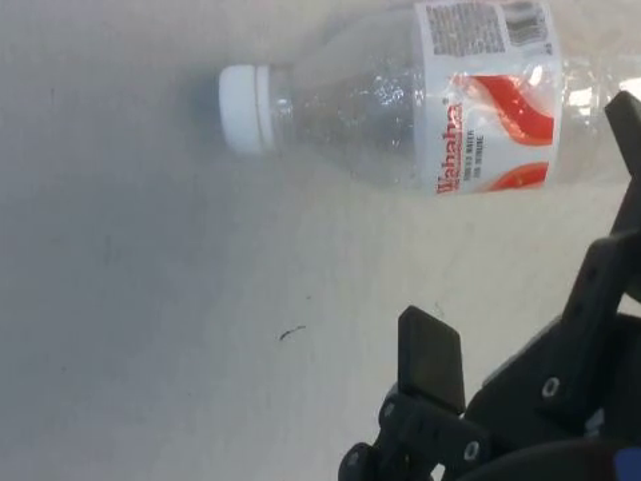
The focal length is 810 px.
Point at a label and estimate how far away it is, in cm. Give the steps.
Pixel: (493, 103)
Endpoints: (424, 98), (560, 97)
Apparent span = sqrt((560 - 424)^2 + (98 - 97)^2) = 136 px
Actual span ≈ 4.7 cm
Depth = focal length * actual span / apparent span = 810 * 4.7 / 136 = 28.0 cm
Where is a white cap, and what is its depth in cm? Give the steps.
Pixel: (243, 83)
Endpoints: (242, 66), (250, 154)
Apparent span = sqrt((250 - 242)^2 + (154 - 66)^2) = 88 px
Actual span ≈ 3.1 cm
Depth = focal length * actual span / apparent span = 810 * 3.1 / 88 = 28.5 cm
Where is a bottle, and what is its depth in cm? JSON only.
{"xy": [437, 96], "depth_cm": 28.1}
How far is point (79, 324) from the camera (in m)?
0.406
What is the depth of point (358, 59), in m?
0.290
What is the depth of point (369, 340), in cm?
43.4
